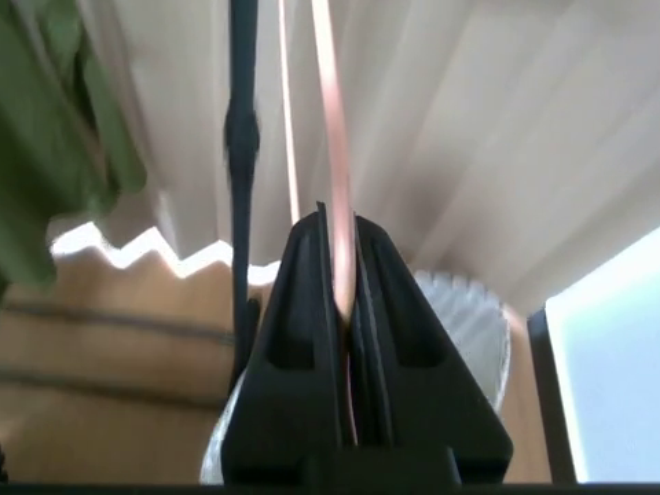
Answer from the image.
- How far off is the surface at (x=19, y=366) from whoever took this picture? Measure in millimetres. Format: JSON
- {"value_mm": 935}
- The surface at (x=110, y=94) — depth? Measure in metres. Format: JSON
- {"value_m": 0.601}
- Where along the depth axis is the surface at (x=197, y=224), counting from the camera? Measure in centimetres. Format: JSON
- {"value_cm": 111.2}
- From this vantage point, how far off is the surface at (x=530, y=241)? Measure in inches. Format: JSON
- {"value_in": 43.3}
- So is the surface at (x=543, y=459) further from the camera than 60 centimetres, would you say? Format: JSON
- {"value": true}
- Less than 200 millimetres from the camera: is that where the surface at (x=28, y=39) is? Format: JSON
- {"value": false}
